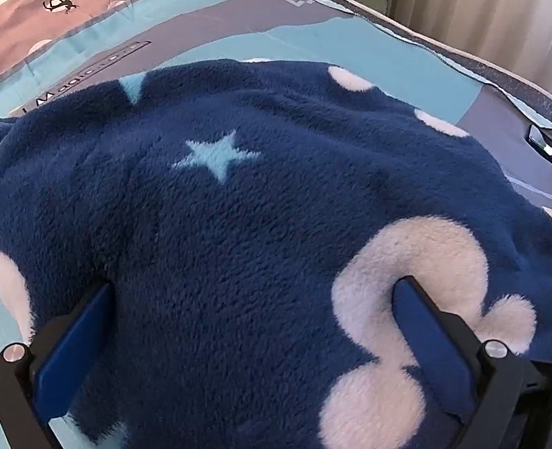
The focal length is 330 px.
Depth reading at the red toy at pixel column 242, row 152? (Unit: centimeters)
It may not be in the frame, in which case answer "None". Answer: None
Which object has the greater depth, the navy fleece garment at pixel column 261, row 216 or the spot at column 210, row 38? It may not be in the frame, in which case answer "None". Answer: spot at column 210, row 38
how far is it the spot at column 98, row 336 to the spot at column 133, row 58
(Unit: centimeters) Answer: 32
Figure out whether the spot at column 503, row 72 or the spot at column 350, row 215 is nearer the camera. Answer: spot at column 350, row 215
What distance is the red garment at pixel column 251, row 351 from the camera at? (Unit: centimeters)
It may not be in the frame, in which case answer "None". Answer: None
